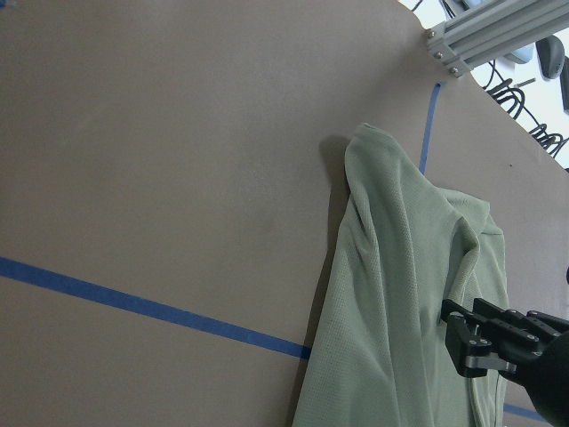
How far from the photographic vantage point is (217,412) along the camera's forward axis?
290 mm

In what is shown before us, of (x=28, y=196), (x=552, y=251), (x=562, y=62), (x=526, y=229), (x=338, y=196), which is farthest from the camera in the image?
(x=562, y=62)

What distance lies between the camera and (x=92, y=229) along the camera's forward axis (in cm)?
25.8

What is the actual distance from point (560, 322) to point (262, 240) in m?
0.279

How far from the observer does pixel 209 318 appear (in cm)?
29.6

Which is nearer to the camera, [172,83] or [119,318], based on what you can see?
[119,318]

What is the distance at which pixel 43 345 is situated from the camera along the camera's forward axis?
9.26 inches

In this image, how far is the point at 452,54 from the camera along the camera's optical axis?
0.491 m

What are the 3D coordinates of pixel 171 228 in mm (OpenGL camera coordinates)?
(-79, -9, -288)

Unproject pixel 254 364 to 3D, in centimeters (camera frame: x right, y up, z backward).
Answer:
(-2.3, -11.2, -31.2)

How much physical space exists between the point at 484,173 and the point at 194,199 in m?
0.413

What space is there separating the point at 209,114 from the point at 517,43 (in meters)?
0.362

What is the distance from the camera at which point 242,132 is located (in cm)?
33.3

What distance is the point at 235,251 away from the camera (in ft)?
1.035

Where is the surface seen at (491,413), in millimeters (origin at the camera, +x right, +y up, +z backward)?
(237, -227, -474)

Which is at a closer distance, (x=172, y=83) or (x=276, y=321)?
(x=172, y=83)

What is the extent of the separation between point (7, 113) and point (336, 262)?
0.266 metres

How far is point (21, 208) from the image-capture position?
0.780ft

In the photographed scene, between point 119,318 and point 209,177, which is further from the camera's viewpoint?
point 209,177

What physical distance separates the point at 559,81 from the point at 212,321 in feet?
3.599

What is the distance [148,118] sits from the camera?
288mm

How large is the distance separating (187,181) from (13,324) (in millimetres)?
137

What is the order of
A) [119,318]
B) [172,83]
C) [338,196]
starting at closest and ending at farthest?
[119,318], [172,83], [338,196]
